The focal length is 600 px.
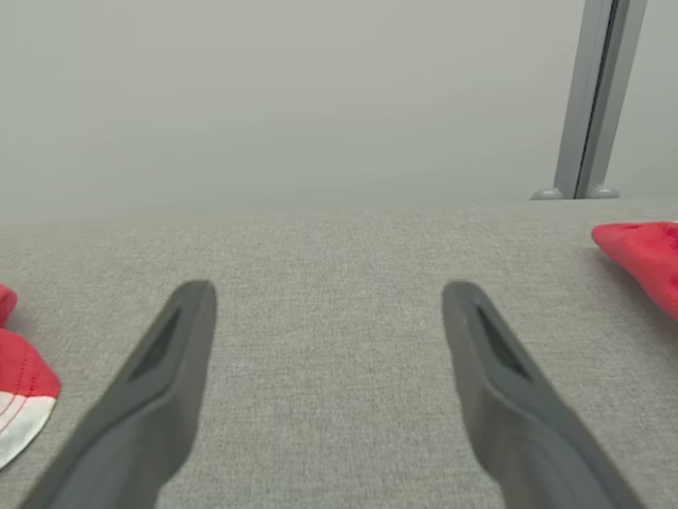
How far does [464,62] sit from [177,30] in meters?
0.313

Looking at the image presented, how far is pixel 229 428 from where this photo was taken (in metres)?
0.241

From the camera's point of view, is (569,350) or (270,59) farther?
(270,59)

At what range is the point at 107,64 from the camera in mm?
654

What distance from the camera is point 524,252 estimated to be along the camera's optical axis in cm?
35.5

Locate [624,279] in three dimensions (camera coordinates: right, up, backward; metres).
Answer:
(0.156, -0.014, -0.320)

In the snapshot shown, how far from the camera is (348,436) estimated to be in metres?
0.234

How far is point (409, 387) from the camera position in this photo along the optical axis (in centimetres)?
25.6

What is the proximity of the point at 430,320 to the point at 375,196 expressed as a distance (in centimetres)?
44.5

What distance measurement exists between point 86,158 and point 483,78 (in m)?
0.473

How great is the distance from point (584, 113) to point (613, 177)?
97 millimetres

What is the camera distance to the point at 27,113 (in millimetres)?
682

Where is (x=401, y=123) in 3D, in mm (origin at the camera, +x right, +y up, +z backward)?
(72, 151, -686)

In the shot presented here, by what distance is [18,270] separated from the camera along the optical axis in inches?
14.59

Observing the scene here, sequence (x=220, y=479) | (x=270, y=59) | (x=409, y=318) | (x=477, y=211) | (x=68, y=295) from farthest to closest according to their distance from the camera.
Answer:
(x=270, y=59)
(x=477, y=211)
(x=68, y=295)
(x=409, y=318)
(x=220, y=479)

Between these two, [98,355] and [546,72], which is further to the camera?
[546,72]

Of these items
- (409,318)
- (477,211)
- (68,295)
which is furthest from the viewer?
(477,211)

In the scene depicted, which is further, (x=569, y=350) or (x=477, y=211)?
(x=477, y=211)

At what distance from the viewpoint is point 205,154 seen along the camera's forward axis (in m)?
0.708

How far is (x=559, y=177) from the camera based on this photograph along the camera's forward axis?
72.4cm

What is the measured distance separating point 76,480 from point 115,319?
26.3cm

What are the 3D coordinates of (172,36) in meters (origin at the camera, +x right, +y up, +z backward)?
(-0.179, 0.234, -0.639)

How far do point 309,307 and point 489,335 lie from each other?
0.732 ft
